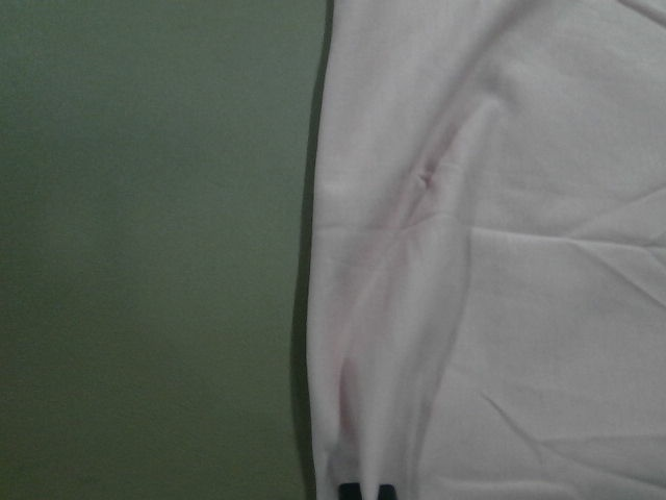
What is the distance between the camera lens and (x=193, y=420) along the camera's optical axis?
0.16 m

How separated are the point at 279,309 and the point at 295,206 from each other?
0.04m

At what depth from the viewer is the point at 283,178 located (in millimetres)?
184

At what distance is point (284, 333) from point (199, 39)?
12.1 cm

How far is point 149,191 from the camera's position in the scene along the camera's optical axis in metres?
0.18

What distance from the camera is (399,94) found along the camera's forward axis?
0.635 feet

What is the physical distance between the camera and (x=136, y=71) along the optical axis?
188mm

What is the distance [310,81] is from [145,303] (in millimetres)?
106

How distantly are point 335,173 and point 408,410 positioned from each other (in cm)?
9.0

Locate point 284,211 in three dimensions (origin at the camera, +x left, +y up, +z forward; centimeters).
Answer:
(1.8, 1.5, 18.1)

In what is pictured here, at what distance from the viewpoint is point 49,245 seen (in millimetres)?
171

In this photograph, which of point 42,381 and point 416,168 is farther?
point 416,168

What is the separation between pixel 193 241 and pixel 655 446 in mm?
183

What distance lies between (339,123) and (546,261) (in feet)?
0.32

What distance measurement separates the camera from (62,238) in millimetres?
172

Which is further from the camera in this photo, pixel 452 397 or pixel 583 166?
pixel 583 166

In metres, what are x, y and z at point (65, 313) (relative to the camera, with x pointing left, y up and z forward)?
(0.092, -0.021, 0.166)

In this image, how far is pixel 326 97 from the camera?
19.1cm

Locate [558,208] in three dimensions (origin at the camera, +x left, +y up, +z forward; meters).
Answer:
(-0.089, 0.017, 0.191)

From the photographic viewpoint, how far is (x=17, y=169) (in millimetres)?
175

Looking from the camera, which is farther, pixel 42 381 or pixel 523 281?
pixel 523 281
